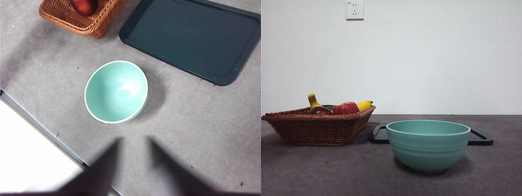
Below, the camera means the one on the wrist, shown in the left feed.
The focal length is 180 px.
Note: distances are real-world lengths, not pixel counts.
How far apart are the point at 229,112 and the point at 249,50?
123mm

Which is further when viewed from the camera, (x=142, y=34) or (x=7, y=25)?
(x=7, y=25)

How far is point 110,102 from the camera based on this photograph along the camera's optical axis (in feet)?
1.243

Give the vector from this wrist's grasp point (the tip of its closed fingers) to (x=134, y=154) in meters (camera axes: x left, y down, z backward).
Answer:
(-0.002, 0.074, -0.213)

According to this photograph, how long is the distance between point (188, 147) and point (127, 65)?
7.24 inches

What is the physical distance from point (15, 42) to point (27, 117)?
24.8 centimetres

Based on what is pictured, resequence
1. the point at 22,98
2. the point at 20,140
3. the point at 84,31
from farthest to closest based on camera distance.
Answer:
the point at 22,98
the point at 20,140
the point at 84,31

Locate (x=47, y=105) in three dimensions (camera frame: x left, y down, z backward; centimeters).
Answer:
(19.9, 1.9, -42.7)

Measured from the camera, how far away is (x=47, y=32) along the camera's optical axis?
0.510m

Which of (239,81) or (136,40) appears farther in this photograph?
(136,40)

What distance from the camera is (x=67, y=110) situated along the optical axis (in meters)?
0.407

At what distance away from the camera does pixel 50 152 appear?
38.5 centimetres

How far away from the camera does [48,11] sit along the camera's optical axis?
18.34 inches

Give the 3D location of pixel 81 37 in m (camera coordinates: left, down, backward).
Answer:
(0.134, -0.153, -0.470)

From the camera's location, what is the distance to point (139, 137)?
345mm

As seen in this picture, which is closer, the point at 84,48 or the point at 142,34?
the point at 142,34

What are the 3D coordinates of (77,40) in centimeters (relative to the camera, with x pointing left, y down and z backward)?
(14.4, -14.6, -47.0)

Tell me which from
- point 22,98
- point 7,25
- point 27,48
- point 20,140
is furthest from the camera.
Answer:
point 7,25

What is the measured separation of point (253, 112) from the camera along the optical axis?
0.306m

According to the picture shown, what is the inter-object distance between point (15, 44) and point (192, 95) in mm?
510

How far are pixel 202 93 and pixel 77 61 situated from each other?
0.963ft

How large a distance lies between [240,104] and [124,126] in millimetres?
210

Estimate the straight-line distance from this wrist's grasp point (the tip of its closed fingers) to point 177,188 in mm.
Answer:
58

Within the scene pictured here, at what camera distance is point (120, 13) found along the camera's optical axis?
0.460 meters

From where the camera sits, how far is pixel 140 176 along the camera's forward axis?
320 mm

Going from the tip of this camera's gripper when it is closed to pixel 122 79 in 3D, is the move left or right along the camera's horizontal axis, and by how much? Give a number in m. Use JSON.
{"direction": "left", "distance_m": 0.025}

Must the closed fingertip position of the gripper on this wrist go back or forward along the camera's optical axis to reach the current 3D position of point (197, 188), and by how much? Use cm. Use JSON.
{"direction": "back", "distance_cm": 5.6}
